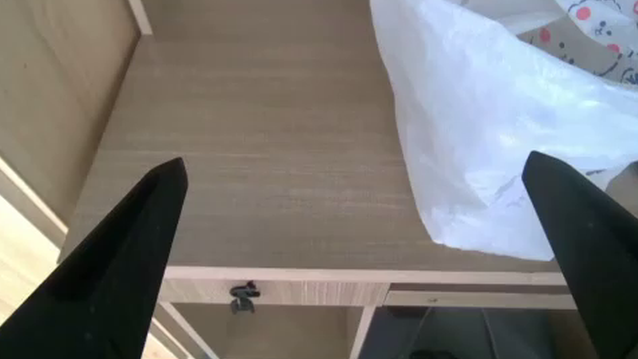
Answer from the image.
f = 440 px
How far away from the viewer does the bag at [527, 101] sit (cm)?
29.5 centimetres
I want to know how far the spot at pixel [280, 261] is from the camera. In cm, please.
40.2 centimetres
How far away does the spot at pixel [121, 10] sit from the point where this was shot (cm)?
53.8 centimetres
How much is the distance from the bag at [527, 101] to the spot at pixel [388, 245] (cm)?
18.0 centimetres
Checking: how far is the spot at pixel [133, 145] from my camera right now (cm)?
47.5 centimetres
Could you check which is nearer to the camera, the spot at pixel [308, 66] or the spot at pixel [459, 225]?
The spot at pixel [459, 225]
how far apart the spot at pixel [619, 22] and the spot at pixel [308, 66]
In cm, please.
31.8 centimetres
